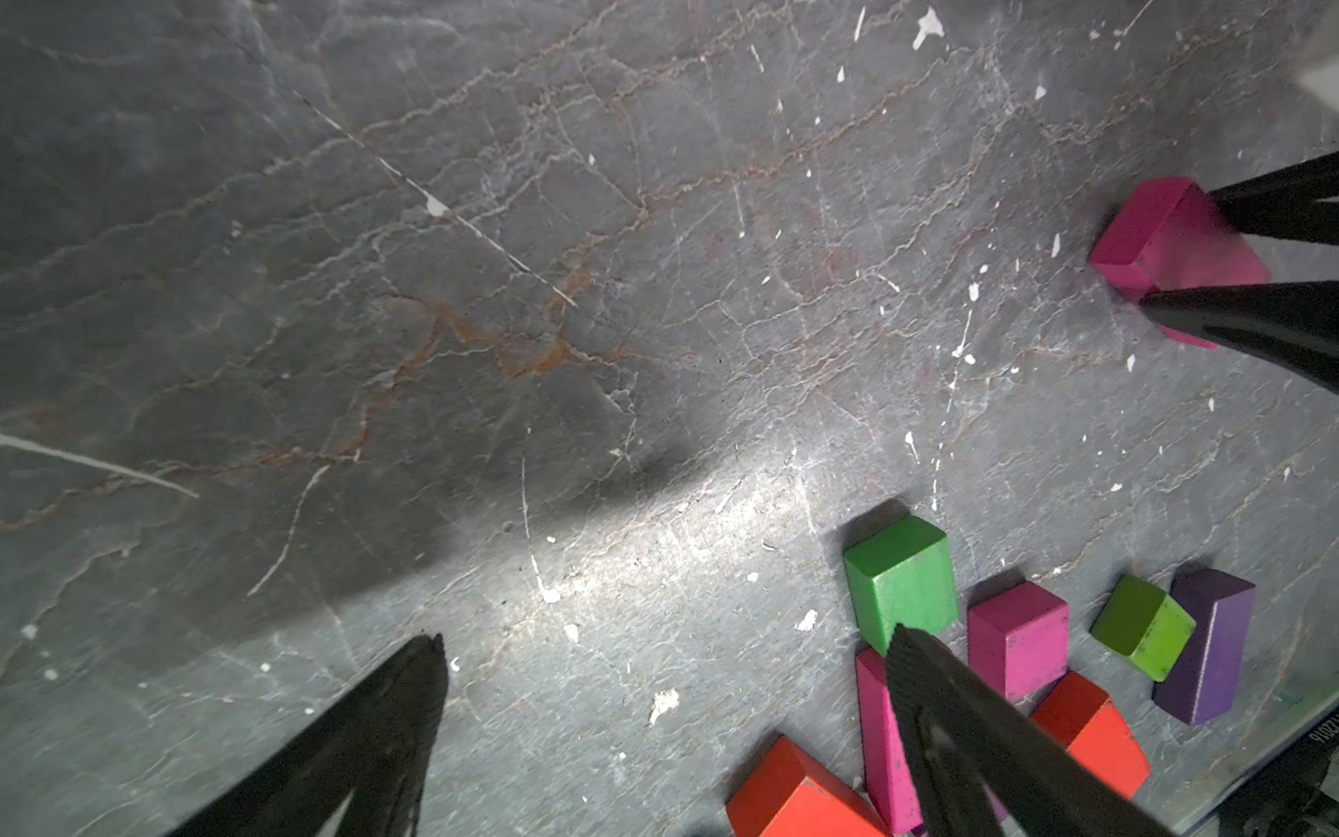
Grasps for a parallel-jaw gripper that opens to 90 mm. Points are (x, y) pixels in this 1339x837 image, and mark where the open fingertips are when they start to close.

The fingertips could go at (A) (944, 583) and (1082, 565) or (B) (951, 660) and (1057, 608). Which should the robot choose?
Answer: B

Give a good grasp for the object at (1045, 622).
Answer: [[1004, 704], [1027, 548]]

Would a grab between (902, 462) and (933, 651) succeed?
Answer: Yes

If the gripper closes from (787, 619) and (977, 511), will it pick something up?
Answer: Yes

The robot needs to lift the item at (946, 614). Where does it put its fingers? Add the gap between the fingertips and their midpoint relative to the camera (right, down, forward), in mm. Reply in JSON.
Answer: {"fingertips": [[825, 615], [951, 545]], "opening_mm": 52, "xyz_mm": [75, 56, 157]}

